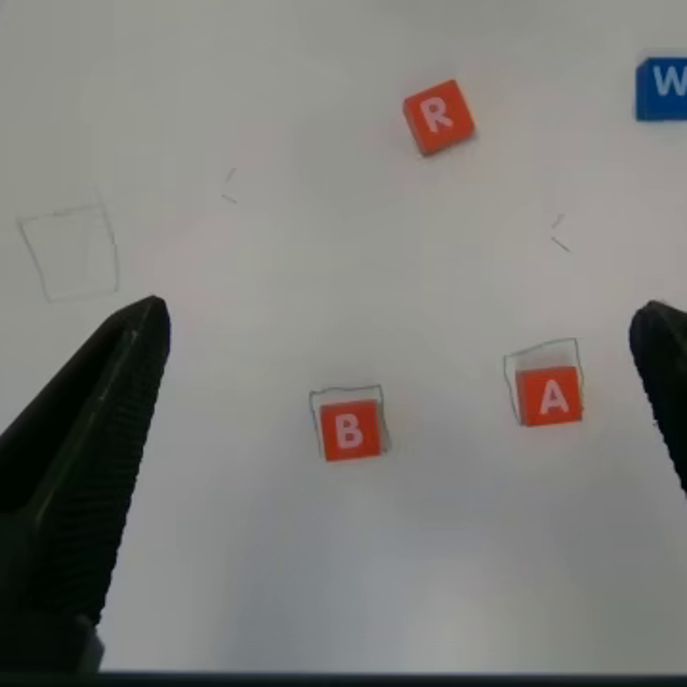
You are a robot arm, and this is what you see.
the block near (437, 111) est. width: 3.3 cm
the block near (437, 111) distance from lens: 32.7 cm
